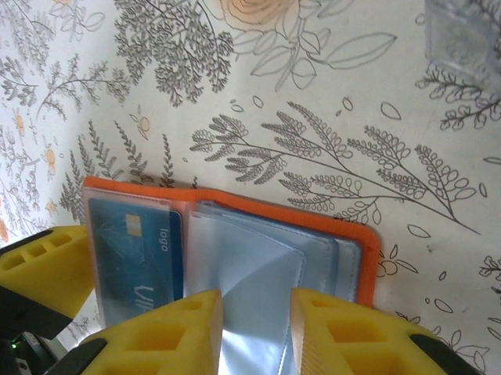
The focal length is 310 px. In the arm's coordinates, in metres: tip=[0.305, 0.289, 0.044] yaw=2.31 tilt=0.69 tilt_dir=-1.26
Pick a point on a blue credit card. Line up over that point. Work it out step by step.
Blue credit card: pixel (138, 238)
Going straight down, the gripper lands at: (291, 277)
Error right in the image ≈ -0.077 m
Error up in the image ≈ 0.003 m
Image right, in the arm's axes = (cos(yaw), sin(yaw)) = (cos(2.31), sin(2.31)) = (-0.674, 0.739)
Image up, in the arm's axes = (-sin(yaw), cos(yaw)) = (-0.739, -0.674)
Move = error right * image right + error up * image up = -0.077 * (-0.674, 0.739) + 0.003 * (-0.739, -0.674) = (0.050, -0.059) m
New position = tip + move = (0.305, 0.289) + (0.050, -0.059) = (0.355, 0.230) m
Distance to move = sqrt(0.050^2 + (-0.059)^2) = 0.077 m
Already lined up (within 0.02 m)? 0.077 >= 0.02, so no
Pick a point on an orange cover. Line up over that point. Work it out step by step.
Orange cover: pixel (352, 230)
Going straight down, the gripper lands at: (291, 277)
Error right in the image ≈ 0.018 m
Error up in the image ≈ 0.019 m
Image right, in the arm's axes = (cos(yaw), sin(yaw)) = (cos(2.31), sin(2.31)) = (-0.674, 0.739)
Image up, in the arm's axes = (-sin(yaw), cos(yaw)) = (-0.739, -0.674)
Move = error right * image right + error up * image up = 0.018 * (-0.674, 0.739) + 0.019 * (-0.739, -0.674) = (-0.026, 0.000) m
New position = tip + move = (0.305, 0.289) + (-0.026, 0.000) = (0.279, 0.289) m
Distance to move = sqrt((-0.026)^2 + 0.000^2) = 0.026 m
Already lined up (within 0.02 m)? 0.026 >= 0.02, so no
